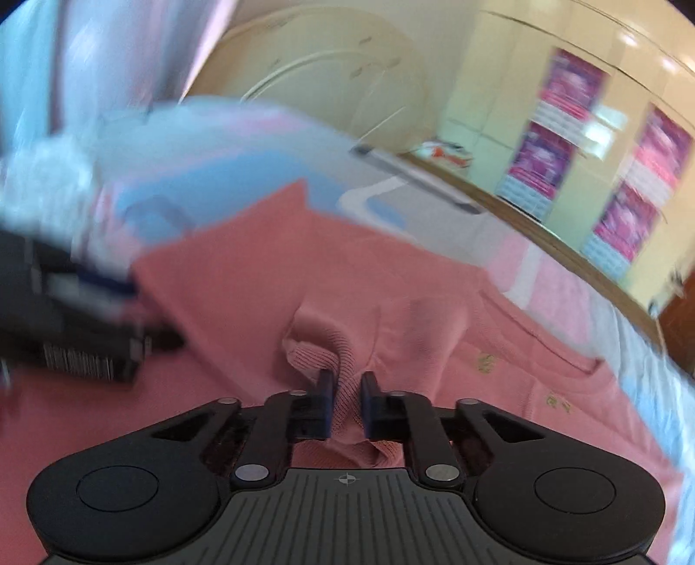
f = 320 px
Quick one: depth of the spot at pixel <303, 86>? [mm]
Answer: About 1020mm
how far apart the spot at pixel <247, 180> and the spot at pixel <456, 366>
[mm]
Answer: About 308mm
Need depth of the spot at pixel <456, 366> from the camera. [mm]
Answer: About 214mm
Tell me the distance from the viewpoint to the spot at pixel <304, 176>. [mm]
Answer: About 394mm
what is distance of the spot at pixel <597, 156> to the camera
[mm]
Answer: About 1529mm
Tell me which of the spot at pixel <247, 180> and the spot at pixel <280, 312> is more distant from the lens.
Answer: The spot at pixel <247, 180>
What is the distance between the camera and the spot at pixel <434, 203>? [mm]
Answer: About 434mm
